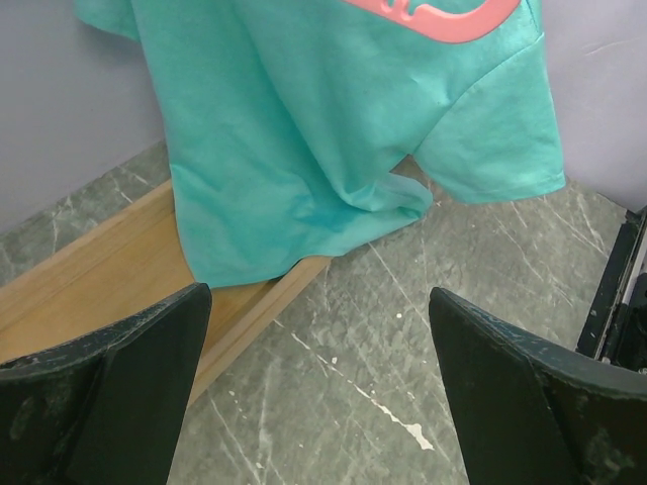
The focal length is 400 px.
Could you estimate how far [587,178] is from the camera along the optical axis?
788mm

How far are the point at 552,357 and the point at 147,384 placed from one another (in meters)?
0.094

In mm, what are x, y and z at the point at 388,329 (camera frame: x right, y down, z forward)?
(89, 113, 530)

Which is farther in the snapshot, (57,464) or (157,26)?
(157,26)

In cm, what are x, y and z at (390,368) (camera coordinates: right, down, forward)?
(8.6, 15.6, 50.1)

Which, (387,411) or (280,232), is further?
(280,232)

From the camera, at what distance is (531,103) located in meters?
0.322

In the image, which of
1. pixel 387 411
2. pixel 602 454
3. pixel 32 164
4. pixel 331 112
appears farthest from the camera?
pixel 32 164

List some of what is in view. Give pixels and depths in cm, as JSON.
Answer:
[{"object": "shirt", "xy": [303, 130], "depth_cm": 44.8}]

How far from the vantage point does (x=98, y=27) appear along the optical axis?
0.466m

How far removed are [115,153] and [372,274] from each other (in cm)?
43.4

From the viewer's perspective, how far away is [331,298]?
1.785ft

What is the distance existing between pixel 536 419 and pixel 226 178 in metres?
0.512

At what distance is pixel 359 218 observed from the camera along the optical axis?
562mm

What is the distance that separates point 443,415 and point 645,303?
0.383 m

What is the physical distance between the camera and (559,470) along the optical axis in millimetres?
70

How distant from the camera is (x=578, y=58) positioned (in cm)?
67.6

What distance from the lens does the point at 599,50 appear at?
0.651m
